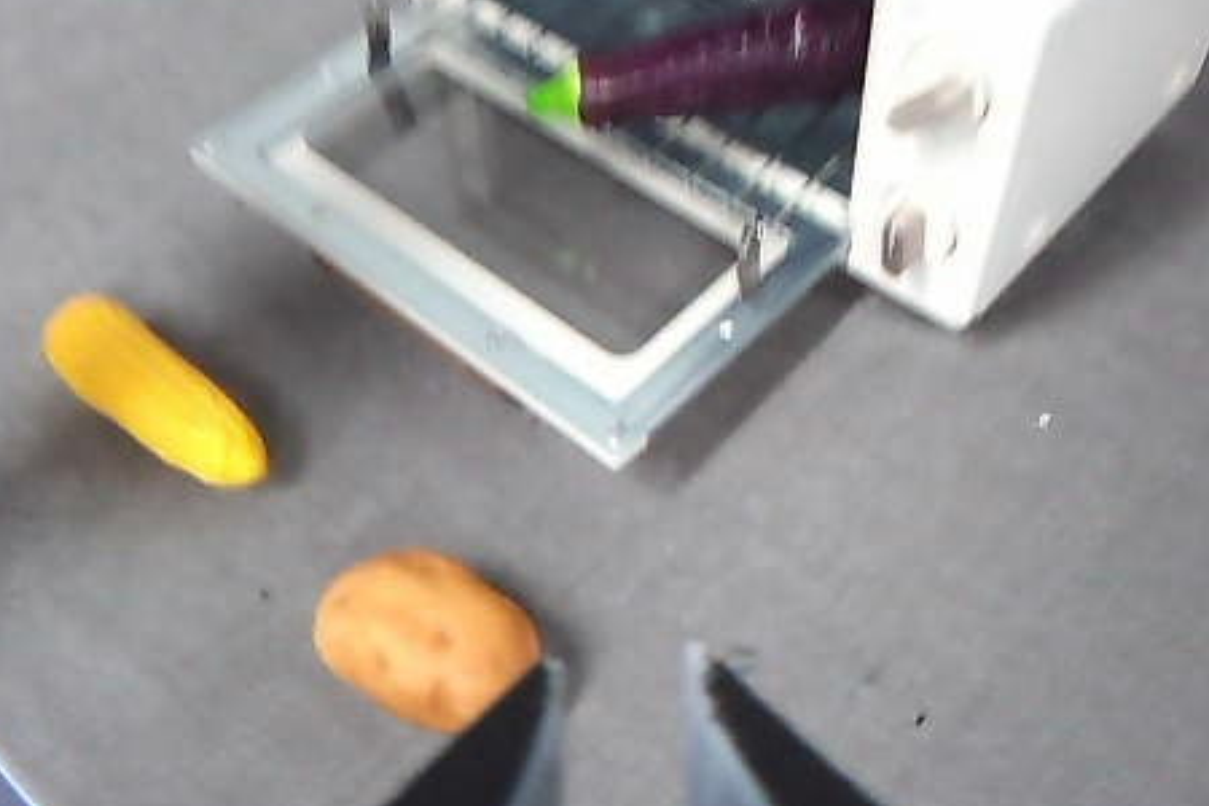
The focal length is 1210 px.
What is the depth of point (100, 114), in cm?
68.3
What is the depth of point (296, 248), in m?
0.63
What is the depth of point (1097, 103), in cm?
49.1
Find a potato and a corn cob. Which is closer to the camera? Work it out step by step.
Potato: pixel (425, 638), depth ≈ 44.8 cm
Corn cob: pixel (151, 390), depth ≈ 53.4 cm
Compare the depths: 44.8 < 53.4
Closer to the camera: potato
